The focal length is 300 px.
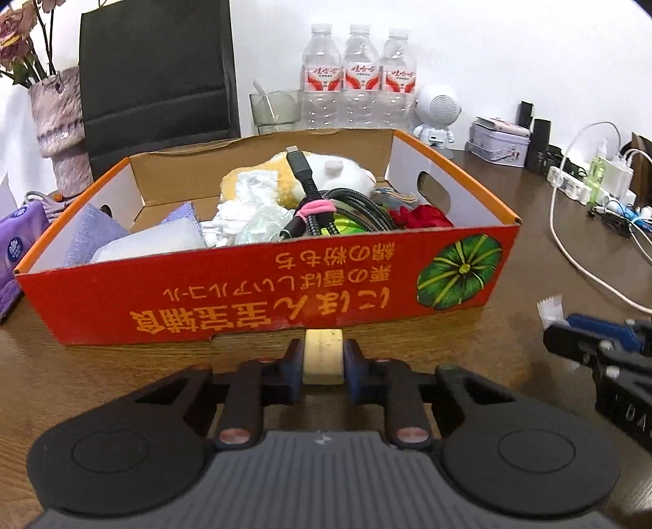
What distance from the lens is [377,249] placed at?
149 mm

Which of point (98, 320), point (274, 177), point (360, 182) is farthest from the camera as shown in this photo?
point (360, 182)

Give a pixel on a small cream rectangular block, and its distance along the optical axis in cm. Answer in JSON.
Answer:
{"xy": [323, 355], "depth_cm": 13.1}

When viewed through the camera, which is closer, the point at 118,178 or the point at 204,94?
the point at 118,178

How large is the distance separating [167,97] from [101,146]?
14.1cm

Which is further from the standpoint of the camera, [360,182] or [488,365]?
[360,182]

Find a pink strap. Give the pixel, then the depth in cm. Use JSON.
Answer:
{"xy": [322, 207], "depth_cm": 17.9}

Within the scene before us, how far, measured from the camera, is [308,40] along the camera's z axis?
407mm

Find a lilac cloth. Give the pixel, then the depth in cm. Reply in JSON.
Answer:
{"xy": [90, 236], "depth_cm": 19.5}

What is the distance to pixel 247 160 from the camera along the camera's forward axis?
1.067 feet

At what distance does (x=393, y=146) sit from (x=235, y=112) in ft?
0.827

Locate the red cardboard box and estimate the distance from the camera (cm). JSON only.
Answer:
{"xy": [261, 285], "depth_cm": 15.2}

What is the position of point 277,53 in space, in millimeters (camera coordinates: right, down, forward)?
(-81, -375, 418)

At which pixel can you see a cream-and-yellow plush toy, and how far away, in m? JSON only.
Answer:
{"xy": [330, 171], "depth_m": 0.224}

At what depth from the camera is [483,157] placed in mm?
504

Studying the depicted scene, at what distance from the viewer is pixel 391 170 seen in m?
0.351

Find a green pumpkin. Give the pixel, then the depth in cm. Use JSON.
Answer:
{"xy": [459, 272], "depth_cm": 17.1}

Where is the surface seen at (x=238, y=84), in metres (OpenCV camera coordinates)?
(-0.150, -0.330, 0.445)

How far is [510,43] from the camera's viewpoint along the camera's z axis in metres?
0.394

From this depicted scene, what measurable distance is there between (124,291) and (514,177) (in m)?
0.565

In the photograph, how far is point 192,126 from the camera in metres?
0.379

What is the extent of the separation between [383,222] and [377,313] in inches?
2.97

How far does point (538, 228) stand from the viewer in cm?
30.2
